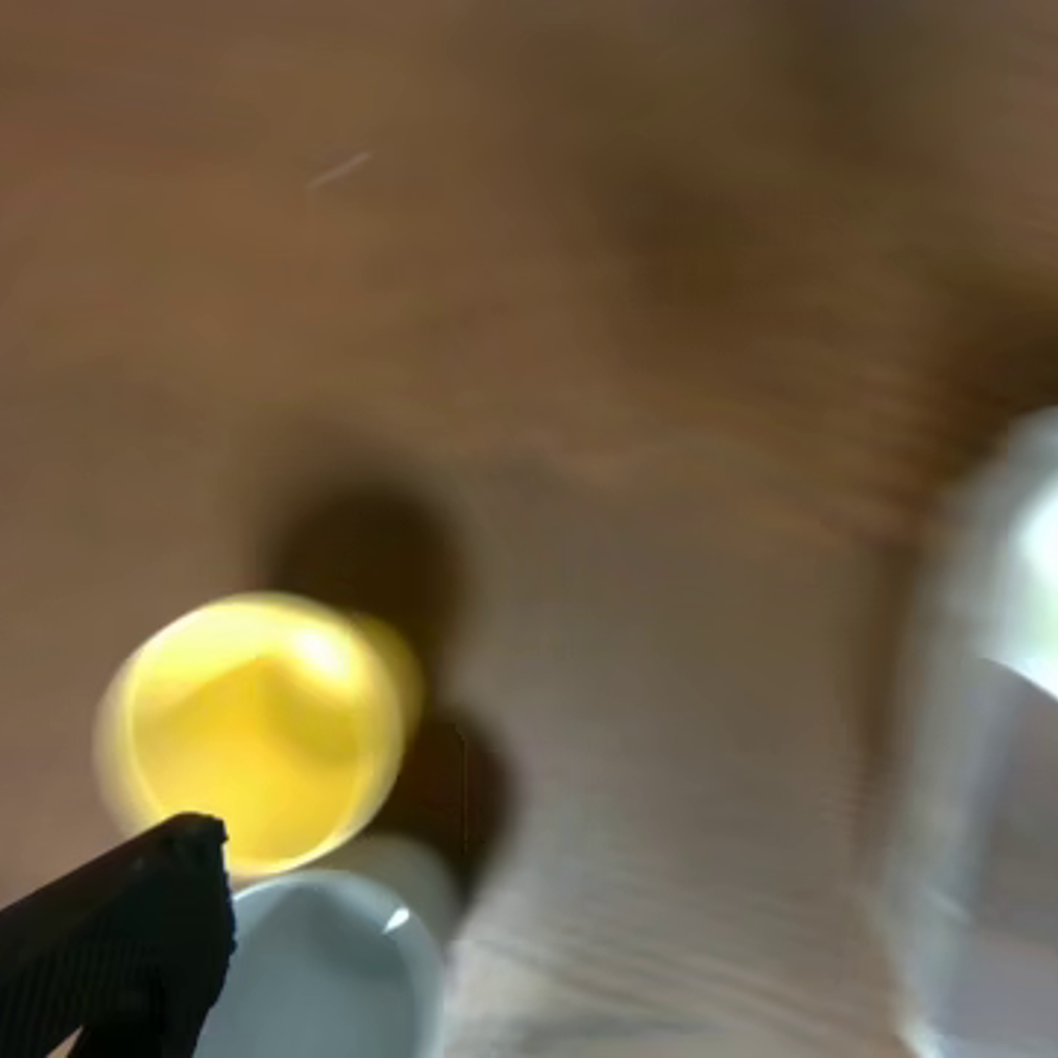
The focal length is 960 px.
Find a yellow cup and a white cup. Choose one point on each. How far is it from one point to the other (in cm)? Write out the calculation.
Yellow cup: at (257, 718), depth ~ 32.3 cm
White cup: at (342, 927), depth ~ 34.0 cm
Offset in the image plane ~ 8.2 cm
Depth offset = 34.0 - 32.3 = 1.7 cm
Total distance = sqrt(offset in the image plane**2 + depth offset**2) = sqrt(8.2**2 + 1.7**2) = 8.4 cm
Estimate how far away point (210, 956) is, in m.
0.09
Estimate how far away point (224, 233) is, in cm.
35.7
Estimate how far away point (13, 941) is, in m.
0.07
